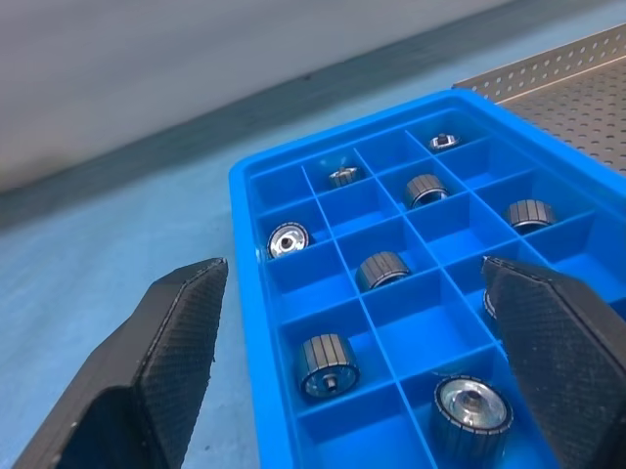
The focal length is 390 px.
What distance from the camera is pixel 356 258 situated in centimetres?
28.8

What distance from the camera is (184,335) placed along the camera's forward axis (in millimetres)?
74

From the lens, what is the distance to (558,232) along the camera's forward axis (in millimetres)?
237

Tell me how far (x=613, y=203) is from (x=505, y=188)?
0.072 m

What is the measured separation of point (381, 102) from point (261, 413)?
455 millimetres

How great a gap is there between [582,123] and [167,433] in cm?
45.4

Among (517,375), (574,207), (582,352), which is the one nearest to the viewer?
(582,352)

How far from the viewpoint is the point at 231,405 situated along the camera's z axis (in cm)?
24.1

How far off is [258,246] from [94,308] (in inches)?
7.45

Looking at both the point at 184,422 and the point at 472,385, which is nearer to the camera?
the point at 184,422

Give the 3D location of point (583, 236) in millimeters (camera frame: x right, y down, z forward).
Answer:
(170, 0, 239)

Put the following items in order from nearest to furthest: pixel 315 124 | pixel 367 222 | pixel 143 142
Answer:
pixel 367 222 → pixel 315 124 → pixel 143 142

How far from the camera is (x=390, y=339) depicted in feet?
0.775

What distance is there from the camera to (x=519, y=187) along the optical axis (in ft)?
0.920

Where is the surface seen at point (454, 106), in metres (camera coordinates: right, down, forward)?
(0.132, -0.122, 0.359)

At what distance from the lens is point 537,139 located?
0.272 m

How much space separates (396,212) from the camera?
0.291 metres

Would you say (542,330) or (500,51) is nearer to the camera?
(542,330)

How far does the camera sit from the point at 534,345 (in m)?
0.079

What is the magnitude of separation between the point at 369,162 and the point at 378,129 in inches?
1.26

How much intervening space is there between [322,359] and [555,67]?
0.448m

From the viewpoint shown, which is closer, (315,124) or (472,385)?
(472,385)

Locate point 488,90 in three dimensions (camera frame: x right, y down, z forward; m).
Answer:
(0.200, -0.168, 0.436)
